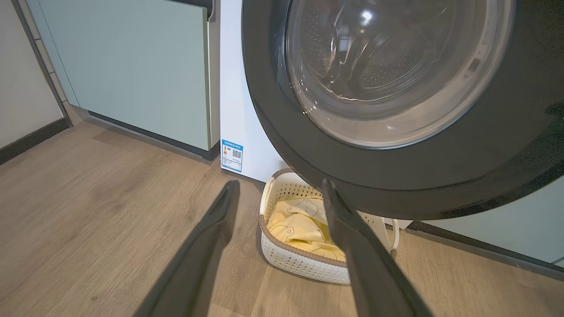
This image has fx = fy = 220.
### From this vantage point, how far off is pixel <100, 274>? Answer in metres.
0.461 m

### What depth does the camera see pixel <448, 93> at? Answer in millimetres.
374 mm

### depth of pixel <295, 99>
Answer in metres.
0.459 m

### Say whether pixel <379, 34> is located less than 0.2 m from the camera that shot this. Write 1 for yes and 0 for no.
0

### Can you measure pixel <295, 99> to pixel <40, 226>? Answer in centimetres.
71.2 cm

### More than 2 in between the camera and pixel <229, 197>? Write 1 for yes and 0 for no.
1

